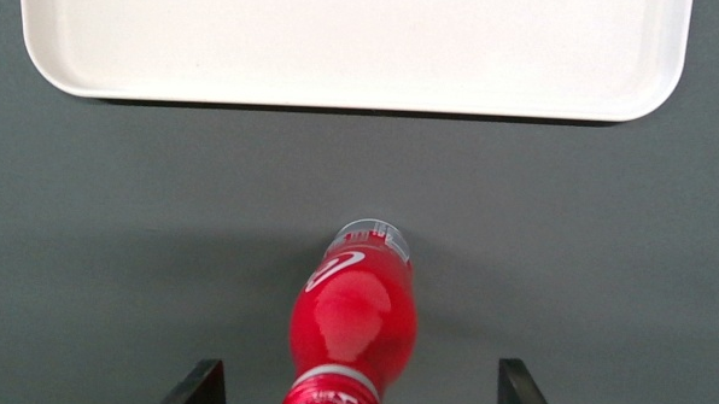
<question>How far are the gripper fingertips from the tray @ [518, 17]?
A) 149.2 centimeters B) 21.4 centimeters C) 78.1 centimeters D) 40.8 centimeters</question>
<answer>B) 21.4 centimeters</answer>
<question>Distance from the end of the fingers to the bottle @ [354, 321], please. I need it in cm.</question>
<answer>1.5 centimeters</answer>
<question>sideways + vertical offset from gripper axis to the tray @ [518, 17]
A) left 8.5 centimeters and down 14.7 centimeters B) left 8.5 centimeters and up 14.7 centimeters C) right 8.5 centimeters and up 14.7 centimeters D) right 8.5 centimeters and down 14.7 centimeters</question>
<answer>C) right 8.5 centimeters and up 14.7 centimeters</answer>
